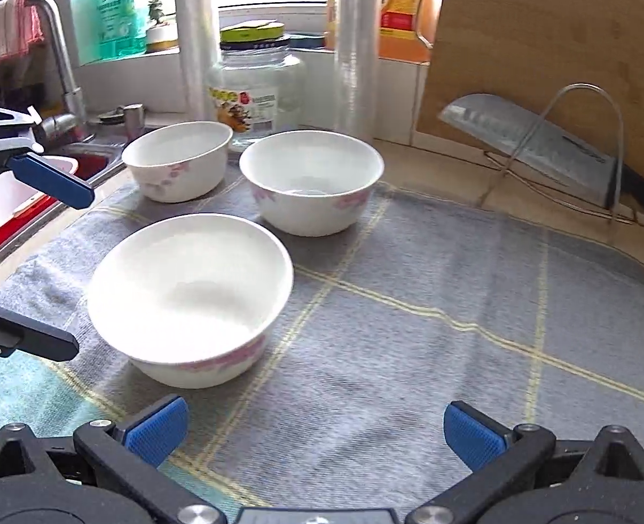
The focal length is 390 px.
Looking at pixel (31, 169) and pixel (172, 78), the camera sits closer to pixel (31, 169).
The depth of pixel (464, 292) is 27.3 cm.
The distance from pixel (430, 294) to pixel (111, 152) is 48.3 cm.
